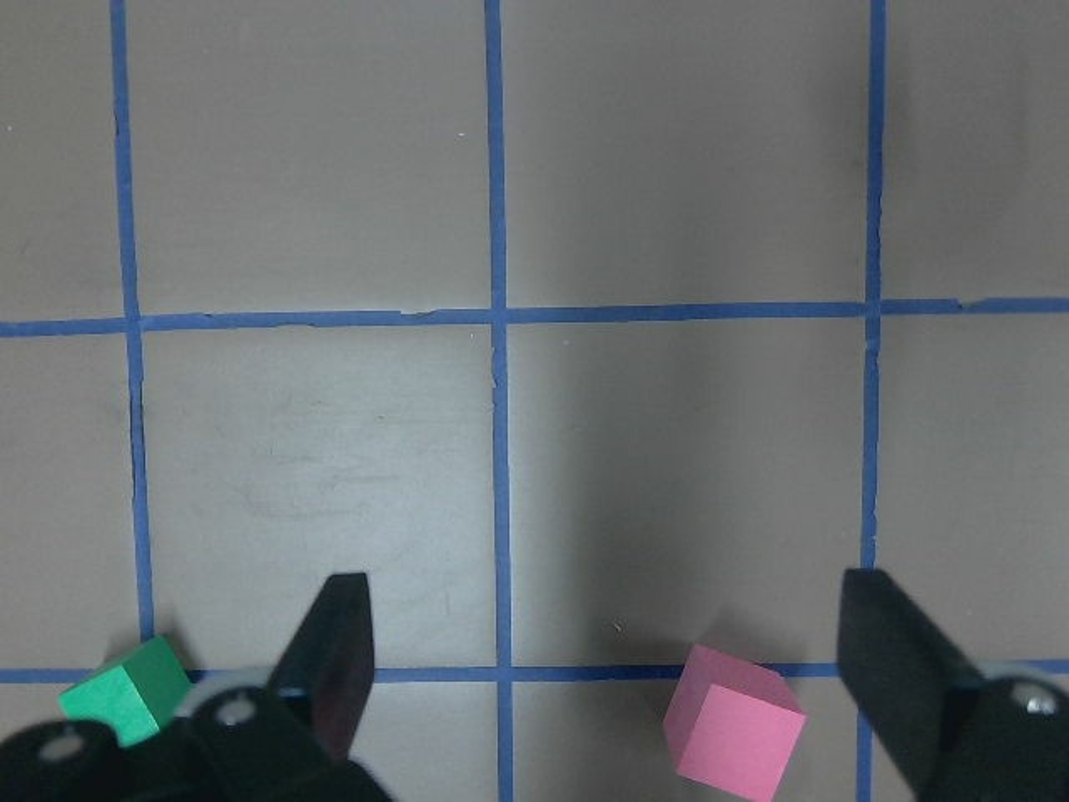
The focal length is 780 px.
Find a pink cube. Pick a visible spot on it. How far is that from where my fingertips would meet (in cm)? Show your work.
Where the fingertips would meet: pixel (604, 588), depth ≈ 15.9 cm
Pink cube: pixel (732, 722), depth ≈ 46.0 cm
Ahead = object depth − fingertip depth = 46.0 − 15.9 = 30.1 cm
Right of the fingertips ≈ 9.7 cm
Down from the fingertips ≈ 15.2 cm
Total distance = √(ahead² + right² + down²) = √(30.1² + 9.7² + 15.2²) = 35.1 cm
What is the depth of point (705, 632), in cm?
51.9
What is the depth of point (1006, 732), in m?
0.092
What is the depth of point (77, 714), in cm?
47.7
